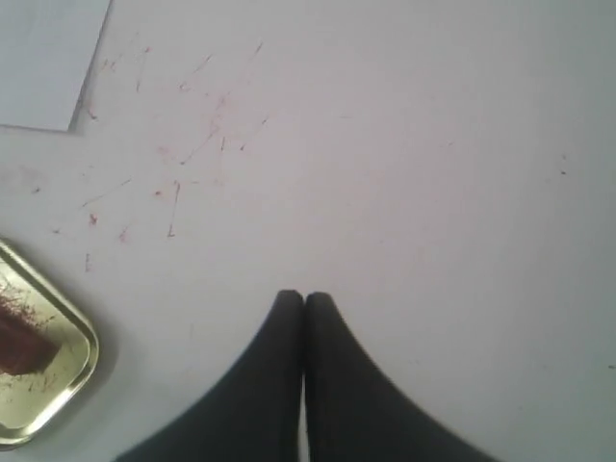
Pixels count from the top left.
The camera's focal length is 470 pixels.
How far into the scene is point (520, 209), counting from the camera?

about 34.5 cm

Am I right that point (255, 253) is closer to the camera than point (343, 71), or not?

yes

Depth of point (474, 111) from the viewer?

about 37.3 cm

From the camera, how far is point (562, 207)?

about 34.6 cm

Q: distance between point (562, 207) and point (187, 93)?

about 29.1 cm

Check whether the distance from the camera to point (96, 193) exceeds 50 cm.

no

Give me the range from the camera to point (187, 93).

about 36.6 cm

